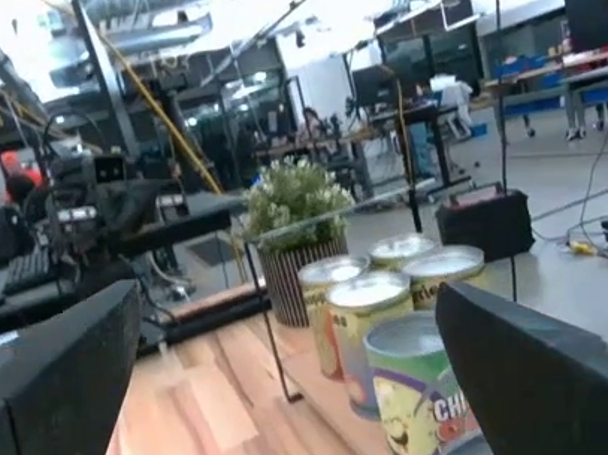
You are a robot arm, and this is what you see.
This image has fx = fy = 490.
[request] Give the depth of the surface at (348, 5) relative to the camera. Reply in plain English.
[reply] 16.0 ft.
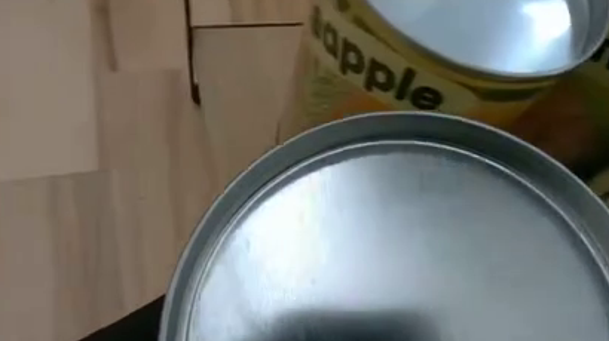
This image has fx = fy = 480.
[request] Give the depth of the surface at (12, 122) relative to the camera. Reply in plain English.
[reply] 0.7 ft.
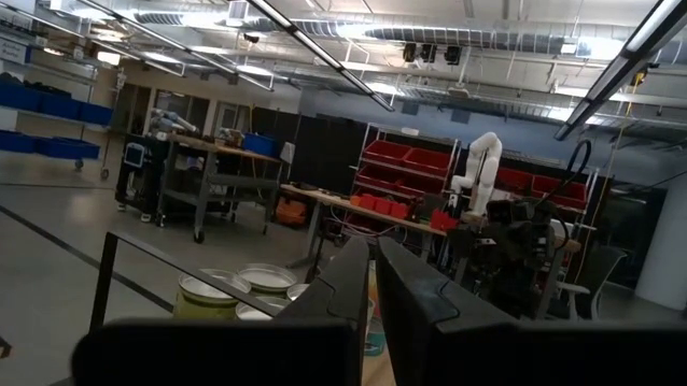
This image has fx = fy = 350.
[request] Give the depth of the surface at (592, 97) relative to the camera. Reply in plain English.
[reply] 10.1 ft.
